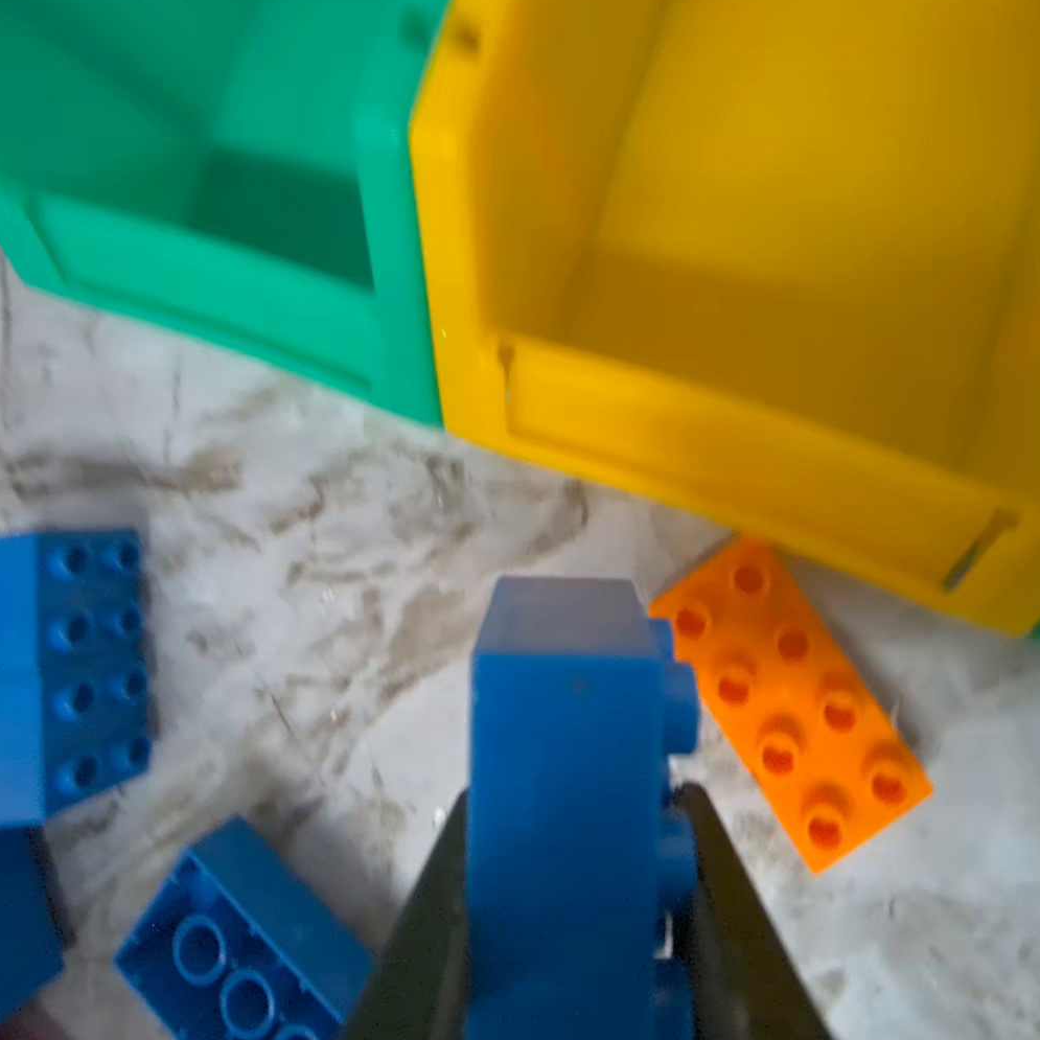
more distant: the blue brick located at (559, 726) or the orange brick located at (789, 705) ... orange brick
width of the orange brick located at (789, 705) in scene (m) ... 0.032
